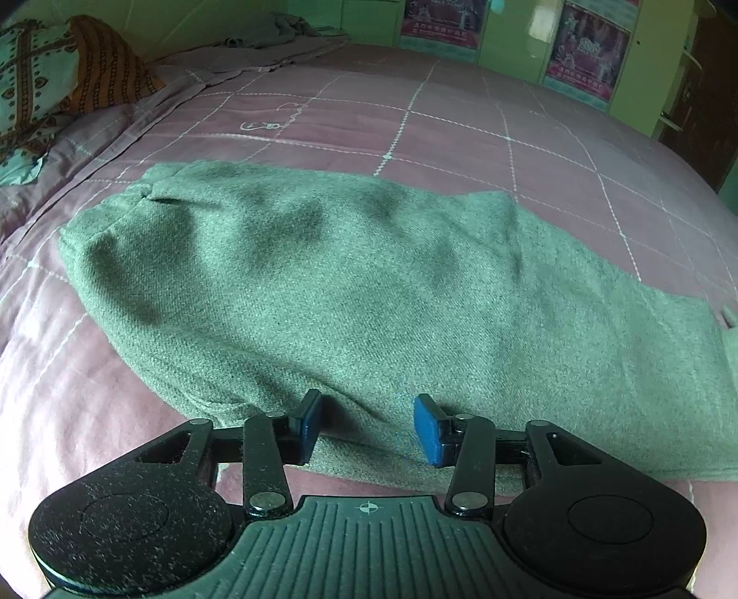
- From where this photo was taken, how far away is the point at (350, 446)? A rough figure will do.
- Approx. 155 mm.
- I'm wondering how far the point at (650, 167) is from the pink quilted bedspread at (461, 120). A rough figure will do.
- Approx. 533 mm.
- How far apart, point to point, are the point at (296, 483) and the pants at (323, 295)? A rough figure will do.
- Approx. 106 mm.
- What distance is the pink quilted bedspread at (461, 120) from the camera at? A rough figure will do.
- Approx. 463 mm.
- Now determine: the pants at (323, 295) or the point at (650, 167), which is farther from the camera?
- The point at (650, 167).
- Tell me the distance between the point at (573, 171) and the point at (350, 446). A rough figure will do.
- Approx. 485 mm.
